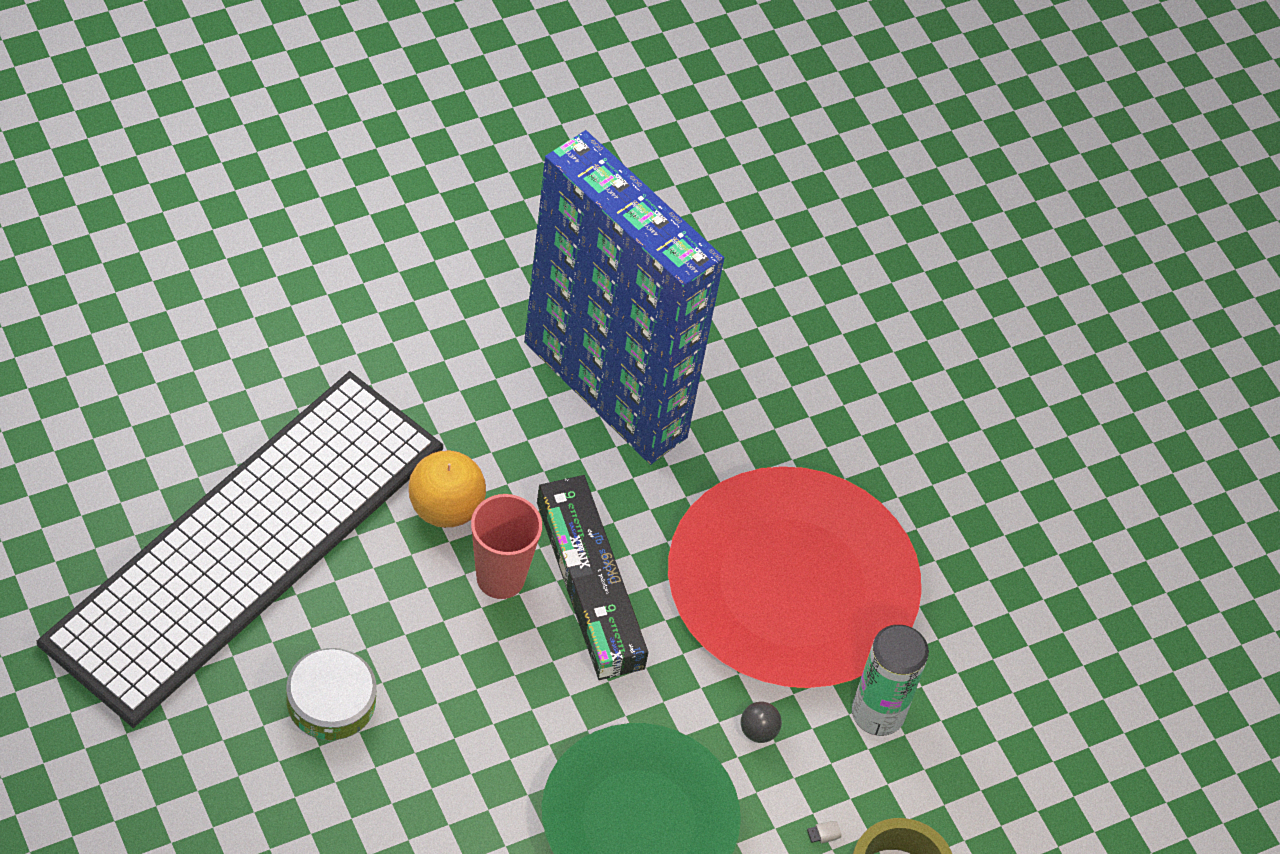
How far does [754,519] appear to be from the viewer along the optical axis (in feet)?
9.64

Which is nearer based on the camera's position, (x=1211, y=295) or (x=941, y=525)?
(x=941, y=525)

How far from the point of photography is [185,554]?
9.317 feet

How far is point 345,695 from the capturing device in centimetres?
275.2

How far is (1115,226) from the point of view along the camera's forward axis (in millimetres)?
3200

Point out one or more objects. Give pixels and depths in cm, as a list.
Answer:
- plug (824,832): 275.0 cm
- ball (761,722): 277.7 cm

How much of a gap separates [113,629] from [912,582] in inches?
30.92

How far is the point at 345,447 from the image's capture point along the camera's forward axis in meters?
2.93

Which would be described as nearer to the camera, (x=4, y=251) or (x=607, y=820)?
(x=607, y=820)

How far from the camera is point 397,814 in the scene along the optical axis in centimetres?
272.8

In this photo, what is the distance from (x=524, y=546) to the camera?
2855 millimetres

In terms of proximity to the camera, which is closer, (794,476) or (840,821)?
(840,821)

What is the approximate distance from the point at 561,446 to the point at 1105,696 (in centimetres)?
60.1

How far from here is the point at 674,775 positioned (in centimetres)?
277.2

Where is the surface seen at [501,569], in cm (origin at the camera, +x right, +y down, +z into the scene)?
(-13.3, 13.7, 280.5)

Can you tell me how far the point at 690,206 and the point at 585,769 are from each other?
27.50 inches

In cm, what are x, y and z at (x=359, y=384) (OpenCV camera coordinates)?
(-28.6, -4.3, 297.2)

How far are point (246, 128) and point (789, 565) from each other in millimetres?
778
